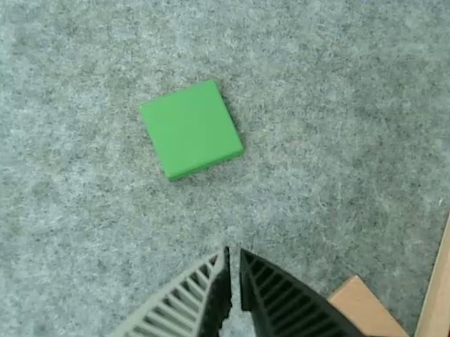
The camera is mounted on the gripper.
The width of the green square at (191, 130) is 36 mm.
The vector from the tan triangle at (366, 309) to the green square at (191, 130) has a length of 107 mm.
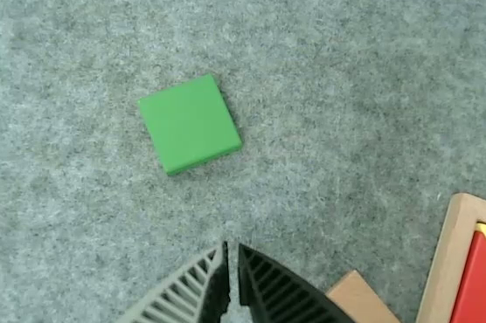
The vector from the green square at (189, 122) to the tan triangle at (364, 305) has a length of 108 mm.
